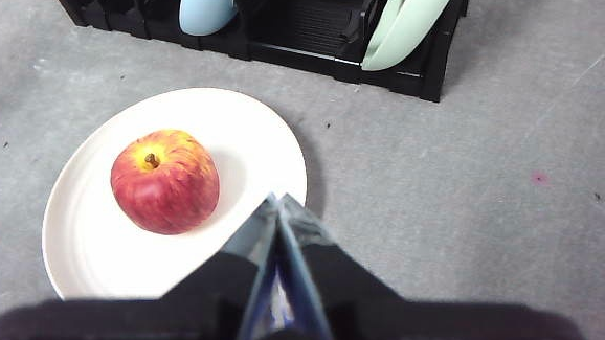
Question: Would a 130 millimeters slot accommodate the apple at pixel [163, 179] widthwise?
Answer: yep

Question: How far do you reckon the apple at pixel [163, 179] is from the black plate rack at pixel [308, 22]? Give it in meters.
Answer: 0.236

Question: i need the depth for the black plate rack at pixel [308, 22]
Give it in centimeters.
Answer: 47.1

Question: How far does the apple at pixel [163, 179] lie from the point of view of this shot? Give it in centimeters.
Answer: 30.9

